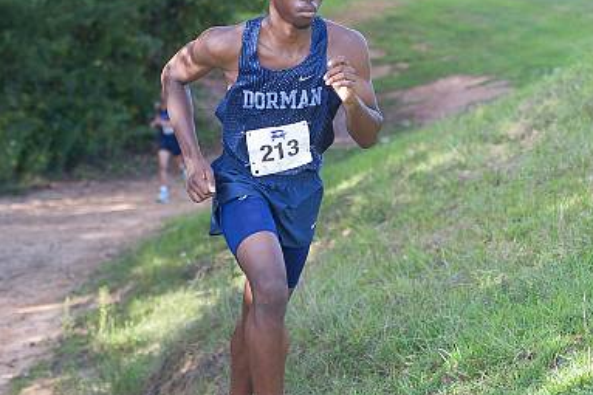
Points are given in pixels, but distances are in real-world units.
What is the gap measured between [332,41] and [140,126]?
62.5 feet

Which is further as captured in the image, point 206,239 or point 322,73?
point 206,239

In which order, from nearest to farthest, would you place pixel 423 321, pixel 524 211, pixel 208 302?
pixel 423 321
pixel 524 211
pixel 208 302

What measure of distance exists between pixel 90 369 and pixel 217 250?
2.49 m

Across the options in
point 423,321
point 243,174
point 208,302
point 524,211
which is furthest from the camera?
point 208,302

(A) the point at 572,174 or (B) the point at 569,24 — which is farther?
(B) the point at 569,24

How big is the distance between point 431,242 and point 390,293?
1.19 meters

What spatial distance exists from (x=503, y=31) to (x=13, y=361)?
20.9m

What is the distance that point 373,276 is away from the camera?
9.95 m

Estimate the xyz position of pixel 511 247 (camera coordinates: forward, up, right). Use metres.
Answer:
(9.28, -0.30, 1.32)

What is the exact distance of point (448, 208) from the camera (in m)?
11.1

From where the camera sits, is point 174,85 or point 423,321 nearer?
point 174,85

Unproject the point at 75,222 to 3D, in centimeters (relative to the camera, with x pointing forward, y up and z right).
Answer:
(2042, -33, -296)

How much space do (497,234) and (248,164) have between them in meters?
3.55

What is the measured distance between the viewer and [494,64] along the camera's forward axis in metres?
28.9

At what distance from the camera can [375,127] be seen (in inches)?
252

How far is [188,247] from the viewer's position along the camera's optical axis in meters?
15.2

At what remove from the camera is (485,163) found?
12039mm

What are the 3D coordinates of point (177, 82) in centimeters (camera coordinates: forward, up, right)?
(690, 52, -54)

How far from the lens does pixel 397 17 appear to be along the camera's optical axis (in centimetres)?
3572

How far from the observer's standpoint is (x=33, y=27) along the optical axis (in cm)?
2326

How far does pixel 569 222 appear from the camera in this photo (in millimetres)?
9325

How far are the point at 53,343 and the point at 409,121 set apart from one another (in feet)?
41.3
